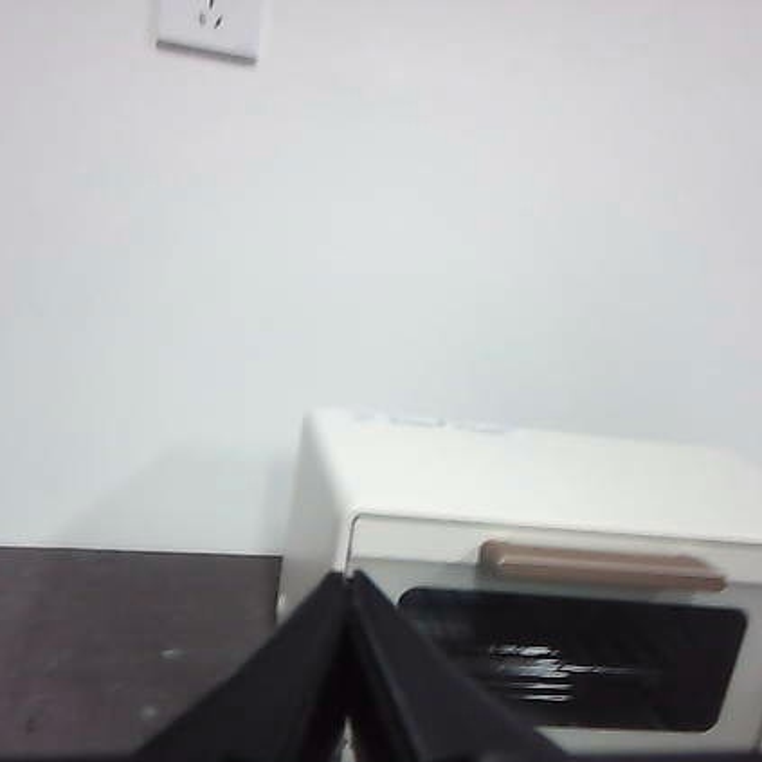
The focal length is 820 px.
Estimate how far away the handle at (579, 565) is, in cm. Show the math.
Actual span ≈ 13.9 cm
Opposite edges: (479, 558), (725, 577)
Apparent span = √((725 − 479)² + (577 − 558)²) = 247 px
Depth = focal length × actual span ÷ apparent span = 820 × 13.9 ÷ 247 = 46.1 cm
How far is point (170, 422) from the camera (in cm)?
77.4
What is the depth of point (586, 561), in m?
0.447
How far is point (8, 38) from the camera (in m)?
0.667
